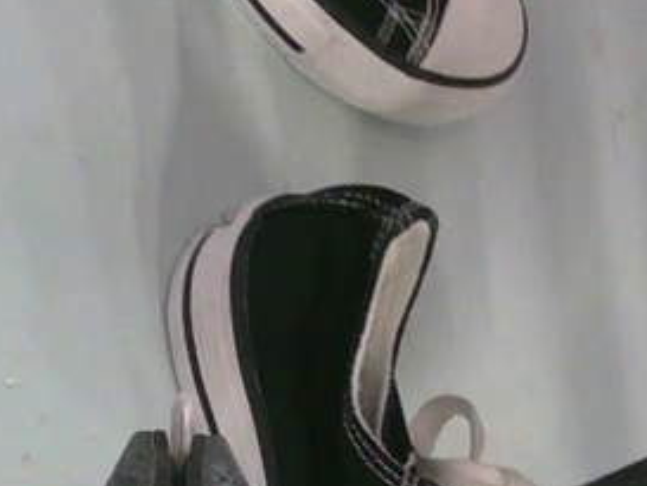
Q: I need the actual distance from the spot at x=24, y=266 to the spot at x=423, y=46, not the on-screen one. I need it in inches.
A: 6.3in
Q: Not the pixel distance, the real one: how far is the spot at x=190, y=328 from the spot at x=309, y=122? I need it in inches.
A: 3.9in
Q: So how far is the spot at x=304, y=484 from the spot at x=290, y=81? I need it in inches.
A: 5.4in
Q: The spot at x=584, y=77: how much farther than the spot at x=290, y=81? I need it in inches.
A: 6.7in
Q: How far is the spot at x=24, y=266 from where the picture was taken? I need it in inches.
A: 10.0in
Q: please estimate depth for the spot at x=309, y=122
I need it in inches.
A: 13.8in
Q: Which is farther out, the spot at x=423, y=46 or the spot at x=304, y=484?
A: The spot at x=423, y=46
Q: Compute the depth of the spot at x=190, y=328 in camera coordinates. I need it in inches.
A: 11.1in
